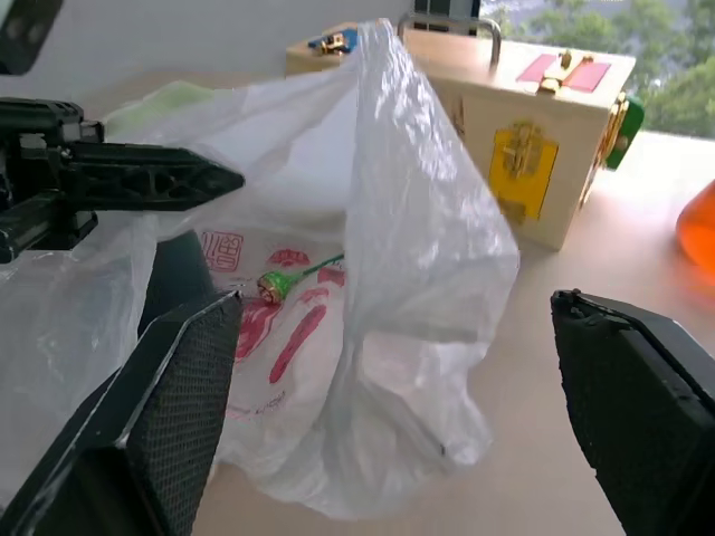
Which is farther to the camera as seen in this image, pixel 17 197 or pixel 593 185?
pixel 593 185

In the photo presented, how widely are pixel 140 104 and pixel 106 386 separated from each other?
563mm

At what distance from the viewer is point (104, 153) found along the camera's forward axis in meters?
0.191

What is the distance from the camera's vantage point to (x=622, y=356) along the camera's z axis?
0.072 meters

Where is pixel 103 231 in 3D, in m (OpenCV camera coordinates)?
(-0.120, -0.018, 0.213)

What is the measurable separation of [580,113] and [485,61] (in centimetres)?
9.5

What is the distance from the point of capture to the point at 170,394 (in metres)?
0.066

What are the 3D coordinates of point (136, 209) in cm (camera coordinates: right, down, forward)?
(-9.7, -2.7, 20.0)

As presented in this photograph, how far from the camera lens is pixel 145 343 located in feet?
0.231

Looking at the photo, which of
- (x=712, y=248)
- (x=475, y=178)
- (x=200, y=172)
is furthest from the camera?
(x=712, y=248)

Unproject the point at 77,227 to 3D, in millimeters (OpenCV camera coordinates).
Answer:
(-122, -19, 197)

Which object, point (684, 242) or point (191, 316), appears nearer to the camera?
point (191, 316)

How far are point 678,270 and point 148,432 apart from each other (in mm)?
380

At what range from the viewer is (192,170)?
7.97 inches

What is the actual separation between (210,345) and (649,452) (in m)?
0.074

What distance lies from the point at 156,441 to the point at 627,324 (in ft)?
0.255

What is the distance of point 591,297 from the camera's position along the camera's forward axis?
0.301 feet

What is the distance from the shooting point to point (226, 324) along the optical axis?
0.301ft

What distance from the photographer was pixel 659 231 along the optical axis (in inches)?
14.13

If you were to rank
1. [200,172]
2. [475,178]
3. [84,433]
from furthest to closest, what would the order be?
[200,172]
[475,178]
[84,433]

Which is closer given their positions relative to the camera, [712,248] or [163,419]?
[163,419]

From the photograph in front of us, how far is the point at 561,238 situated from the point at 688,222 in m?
0.084

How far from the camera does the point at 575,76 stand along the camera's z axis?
305 millimetres
